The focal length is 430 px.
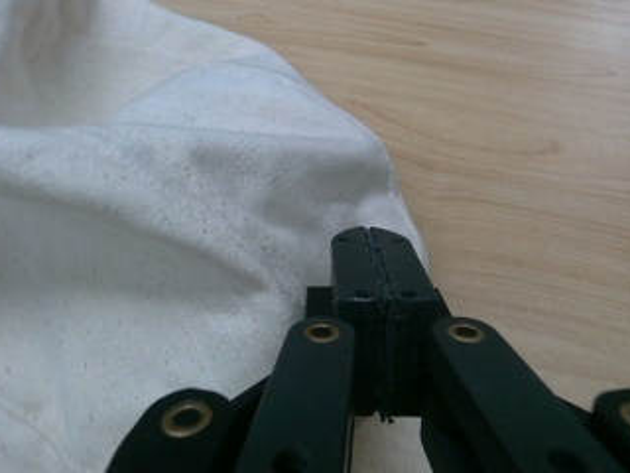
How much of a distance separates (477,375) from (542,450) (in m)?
0.014

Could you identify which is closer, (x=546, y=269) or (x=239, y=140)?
(x=239, y=140)

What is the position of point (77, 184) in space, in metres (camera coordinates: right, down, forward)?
(-0.060, -0.013, 0.111)

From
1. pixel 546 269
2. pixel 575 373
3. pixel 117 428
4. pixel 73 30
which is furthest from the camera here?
pixel 73 30

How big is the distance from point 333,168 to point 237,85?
0.204 ft

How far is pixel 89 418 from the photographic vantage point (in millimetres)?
112

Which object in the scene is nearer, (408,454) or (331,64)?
(408,454)

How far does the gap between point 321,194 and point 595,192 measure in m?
0.119

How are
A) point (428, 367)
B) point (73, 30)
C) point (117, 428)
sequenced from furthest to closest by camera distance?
point (73, 30) → point (117, 428) → point (428, 367)

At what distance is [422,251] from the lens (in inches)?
6.10

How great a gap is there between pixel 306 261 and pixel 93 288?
66 millimetres

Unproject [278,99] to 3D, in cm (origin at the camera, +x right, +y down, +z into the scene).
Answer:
(-1.4, -5.4, 17.0)

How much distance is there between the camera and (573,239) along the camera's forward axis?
0.529ft

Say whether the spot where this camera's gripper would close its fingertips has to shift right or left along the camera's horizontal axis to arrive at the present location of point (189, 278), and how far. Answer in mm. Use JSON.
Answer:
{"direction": "left", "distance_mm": 48}

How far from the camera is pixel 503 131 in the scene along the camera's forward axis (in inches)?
7.70

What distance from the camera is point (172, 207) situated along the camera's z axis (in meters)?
0.116

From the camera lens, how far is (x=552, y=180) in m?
0.178

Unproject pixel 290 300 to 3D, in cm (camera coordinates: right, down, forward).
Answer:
(-0.6, 1.7, 11.4)

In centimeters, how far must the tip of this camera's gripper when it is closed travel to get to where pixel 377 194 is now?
5.4

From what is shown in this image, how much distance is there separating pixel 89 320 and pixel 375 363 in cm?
9.4

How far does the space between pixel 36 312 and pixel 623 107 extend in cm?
25.9

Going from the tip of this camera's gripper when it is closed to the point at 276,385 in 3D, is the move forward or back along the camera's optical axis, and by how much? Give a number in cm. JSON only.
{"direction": "back", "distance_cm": 5.3}

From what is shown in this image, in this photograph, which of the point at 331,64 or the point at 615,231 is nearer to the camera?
the point at 615,231

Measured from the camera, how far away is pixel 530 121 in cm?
19.8

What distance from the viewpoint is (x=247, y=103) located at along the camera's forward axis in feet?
0.549

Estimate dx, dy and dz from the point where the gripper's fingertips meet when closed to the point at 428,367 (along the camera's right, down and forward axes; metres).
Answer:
(0.007, 0.017, -0.036)

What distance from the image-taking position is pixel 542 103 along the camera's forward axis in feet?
0.670
